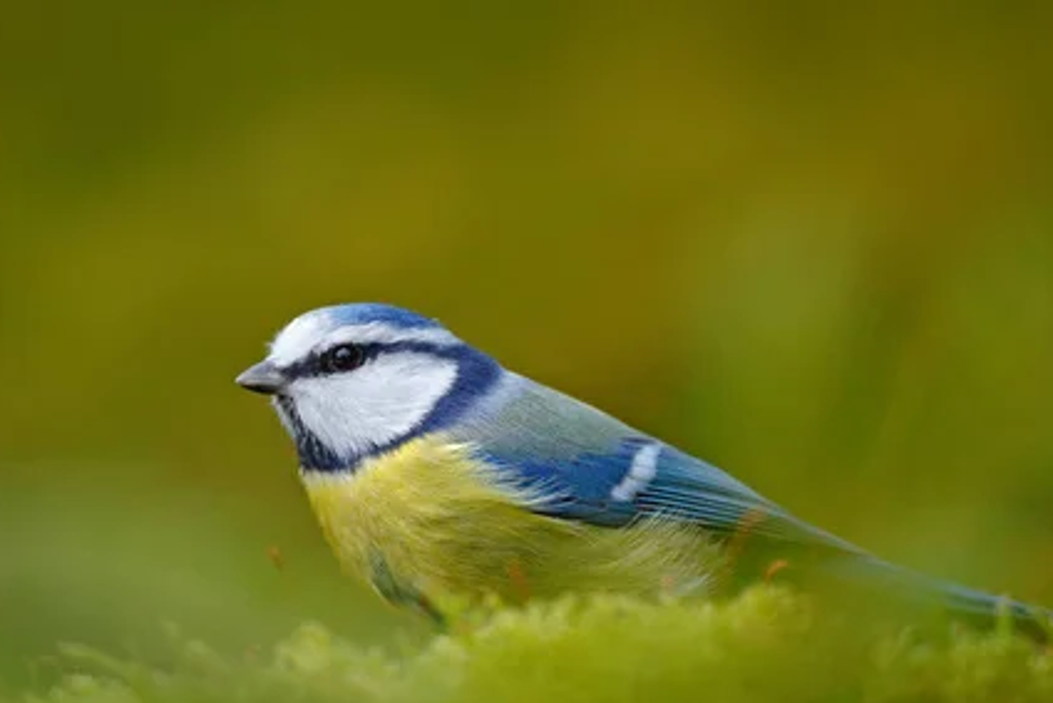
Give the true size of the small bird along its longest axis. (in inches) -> Maybe 4.4 in.
